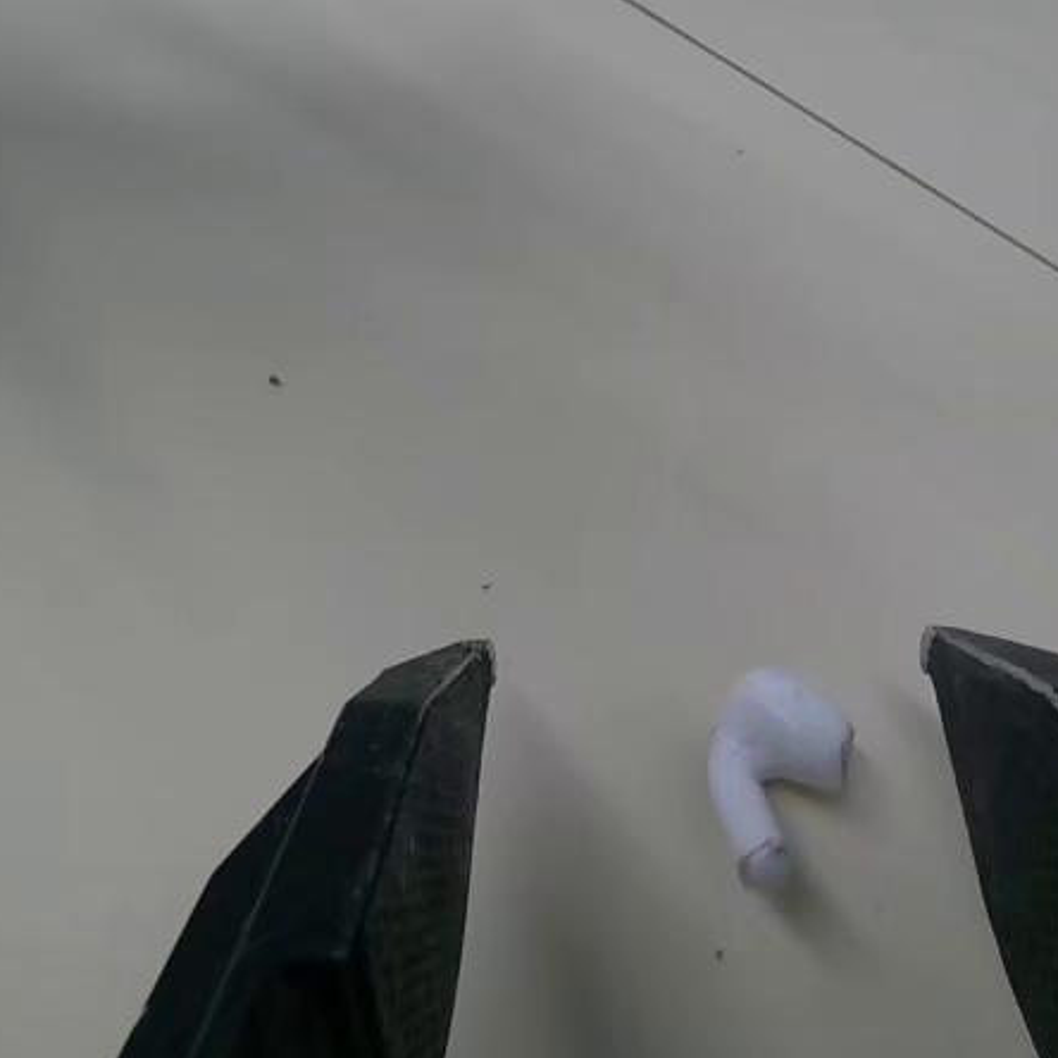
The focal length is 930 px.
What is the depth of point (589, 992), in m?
0.097
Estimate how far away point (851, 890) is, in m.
0.106
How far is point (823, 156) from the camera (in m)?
0.201
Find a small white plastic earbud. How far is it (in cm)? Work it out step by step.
Pixel: (773, 768)
Endpoints: (729, 839), (817, 691)
Span in pixels = sqrt((817 - 729)^2 + (839 - 691)^2) = 172 px
True span: about 2.1 cm
Distance = focal length * true span / span in pixels = 930 * 2.1 / 172 = 11.4 cm
